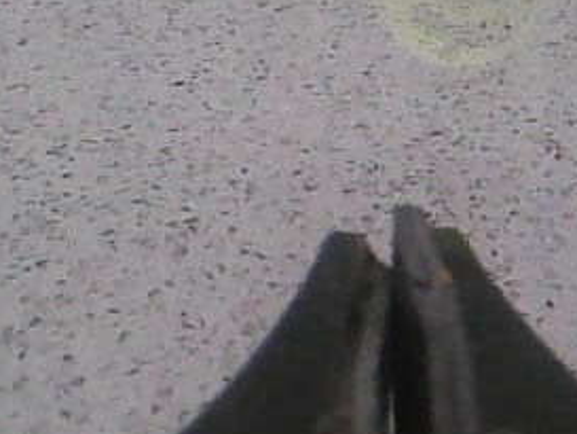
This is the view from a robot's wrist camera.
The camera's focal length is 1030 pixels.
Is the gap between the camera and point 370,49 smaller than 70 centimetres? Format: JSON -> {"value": true}
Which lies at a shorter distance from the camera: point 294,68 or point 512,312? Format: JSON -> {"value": "point 512,312"}
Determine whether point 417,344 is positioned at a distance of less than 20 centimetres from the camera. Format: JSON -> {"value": true}
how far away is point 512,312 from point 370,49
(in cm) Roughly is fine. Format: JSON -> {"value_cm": 20}
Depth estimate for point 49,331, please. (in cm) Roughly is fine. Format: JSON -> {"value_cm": 21}
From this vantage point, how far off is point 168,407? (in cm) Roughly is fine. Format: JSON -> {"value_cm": 19}
